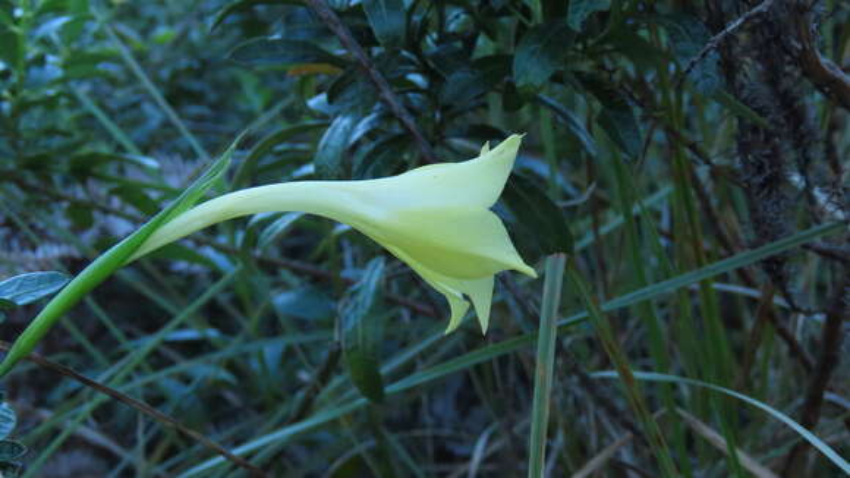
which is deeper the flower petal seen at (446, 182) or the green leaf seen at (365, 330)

The green leaf, by depth.

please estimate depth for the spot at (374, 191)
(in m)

The depth is 0.257 m.

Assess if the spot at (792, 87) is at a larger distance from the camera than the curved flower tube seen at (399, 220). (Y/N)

Y

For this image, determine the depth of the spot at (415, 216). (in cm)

Depth: 25.0 cm.

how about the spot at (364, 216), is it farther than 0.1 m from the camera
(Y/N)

Y

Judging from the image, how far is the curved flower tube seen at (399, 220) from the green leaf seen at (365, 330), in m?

About 0.123 m, straight-line.

